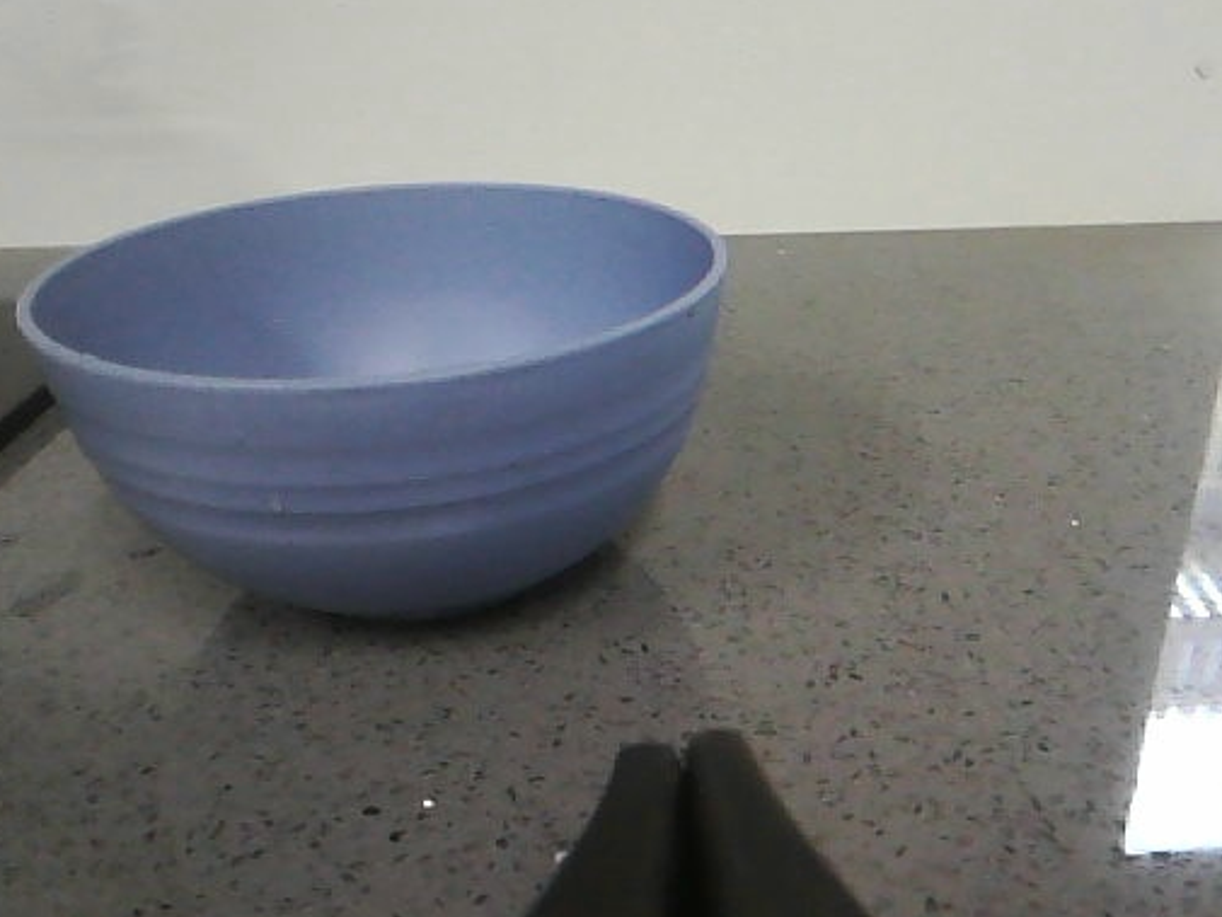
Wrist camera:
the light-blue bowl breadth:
0.122 metres.
